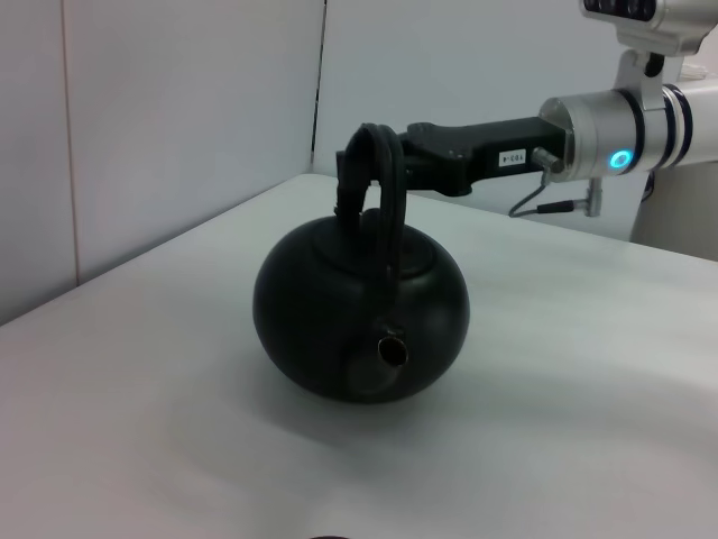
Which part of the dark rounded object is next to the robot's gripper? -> Its upright arched handle.
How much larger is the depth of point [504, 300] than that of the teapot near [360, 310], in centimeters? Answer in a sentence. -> How much farther point [504, 300] is than the teapot near [360, 310] from the camera: 23.1 centimeters.
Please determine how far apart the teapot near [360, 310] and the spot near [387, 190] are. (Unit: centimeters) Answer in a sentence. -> The spot near [387, 190] lies at a distance from the teapot near [360, 310] of about 6.7 centimeters.
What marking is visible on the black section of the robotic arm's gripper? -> There is a small white label with dark printed characters on it.
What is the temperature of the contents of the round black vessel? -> The photo cannot show that.
